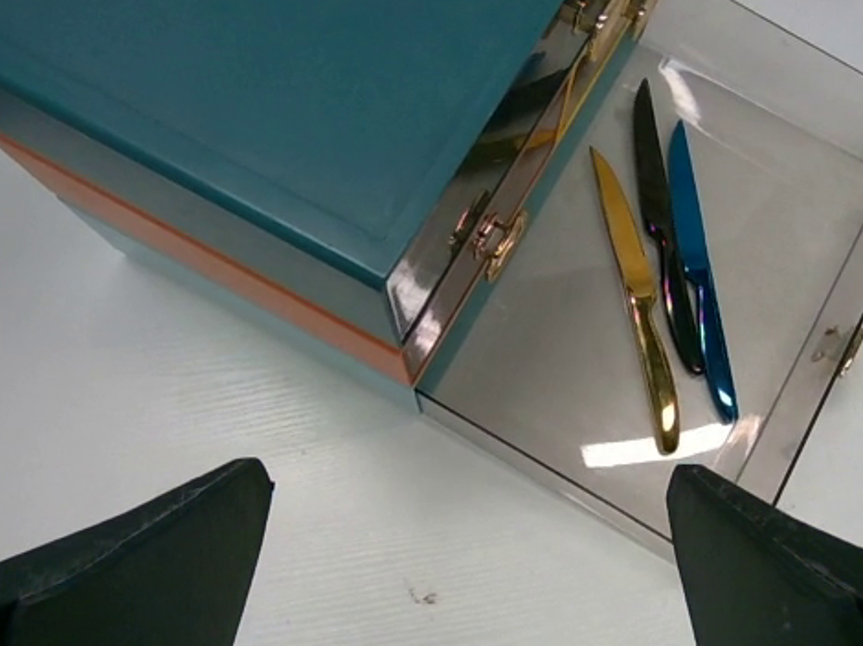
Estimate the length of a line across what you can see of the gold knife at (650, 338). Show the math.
Real size ≈ 19.6 cm
Opposite edges: (611, 167), (676, 448)
Apparent size = √((676 - 611)² + (448 - 167)²) = 288 px
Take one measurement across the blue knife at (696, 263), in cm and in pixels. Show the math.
Real size ≈ 20.4 cm
Opposite edges: (672, 134), (726, 421)
Apparent size = √((726 - 672)² + (421 - 134)²) = 292 px
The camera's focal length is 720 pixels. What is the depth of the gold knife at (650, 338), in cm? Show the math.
Depth = focal length × real size / apparent size = 720 × 19.6 / 288 = 49.0 cm
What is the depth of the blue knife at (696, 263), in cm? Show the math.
Depth = focal length × real size / apparent size = 720 × 20.4 / 292 = 50.3 cm
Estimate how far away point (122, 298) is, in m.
0.47
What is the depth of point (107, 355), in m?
0.46
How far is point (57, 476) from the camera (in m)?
0.44
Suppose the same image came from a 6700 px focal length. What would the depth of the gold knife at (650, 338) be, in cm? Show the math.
Depth = focal length × real size / apparent size = 6700 × 19.6 / 288 = 456.0 cm
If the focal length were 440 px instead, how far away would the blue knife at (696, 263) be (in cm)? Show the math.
Depth = focal length × real size / apparent size = 440 × 20.4 / 292 = 30.7 cm
